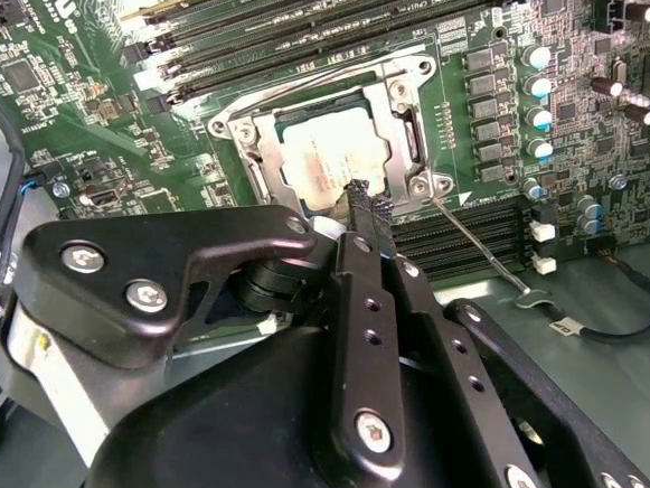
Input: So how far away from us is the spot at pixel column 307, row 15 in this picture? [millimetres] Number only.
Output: 175
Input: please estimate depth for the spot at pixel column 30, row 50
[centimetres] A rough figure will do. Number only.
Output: 18
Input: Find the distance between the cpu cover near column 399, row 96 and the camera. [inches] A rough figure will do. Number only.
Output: 7
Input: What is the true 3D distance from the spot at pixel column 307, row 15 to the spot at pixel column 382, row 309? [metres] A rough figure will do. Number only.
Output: 0.13
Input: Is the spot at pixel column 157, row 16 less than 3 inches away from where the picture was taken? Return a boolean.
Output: False
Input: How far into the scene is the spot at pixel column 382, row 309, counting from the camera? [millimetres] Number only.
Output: 92
